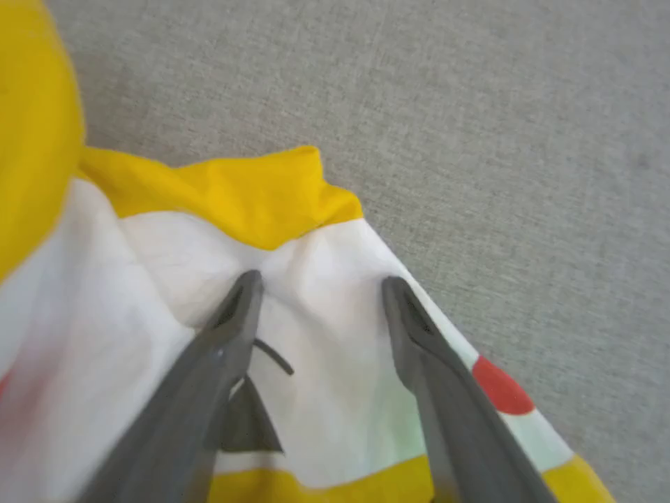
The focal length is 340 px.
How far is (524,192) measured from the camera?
0.110 m

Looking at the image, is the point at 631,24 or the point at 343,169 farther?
the point at 631,24

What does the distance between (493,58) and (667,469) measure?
0.138 meters

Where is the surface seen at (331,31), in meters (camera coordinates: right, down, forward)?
(-0.001, -0.069, 0.106)

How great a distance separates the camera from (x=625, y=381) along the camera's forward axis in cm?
10.8

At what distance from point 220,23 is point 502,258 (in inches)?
4.44

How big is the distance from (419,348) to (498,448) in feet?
0.080

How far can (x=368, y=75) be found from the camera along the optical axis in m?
0.107

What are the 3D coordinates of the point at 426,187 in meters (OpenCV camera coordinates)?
(0.027, -0.019, 0.106)

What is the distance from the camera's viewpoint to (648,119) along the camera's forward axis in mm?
118

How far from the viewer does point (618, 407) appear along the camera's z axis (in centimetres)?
10.7

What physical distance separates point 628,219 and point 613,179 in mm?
14

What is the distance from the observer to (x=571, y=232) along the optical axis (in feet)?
0.365

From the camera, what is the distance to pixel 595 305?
110 millimetres

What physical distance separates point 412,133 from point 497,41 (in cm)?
4.3

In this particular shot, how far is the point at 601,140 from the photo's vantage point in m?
0.114

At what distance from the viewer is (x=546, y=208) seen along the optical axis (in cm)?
11.1

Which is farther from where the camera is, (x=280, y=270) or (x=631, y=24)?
(x=631, y=24)

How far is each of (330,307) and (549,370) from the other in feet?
0.224

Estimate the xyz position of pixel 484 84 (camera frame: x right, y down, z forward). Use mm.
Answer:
(47, -52, 111)
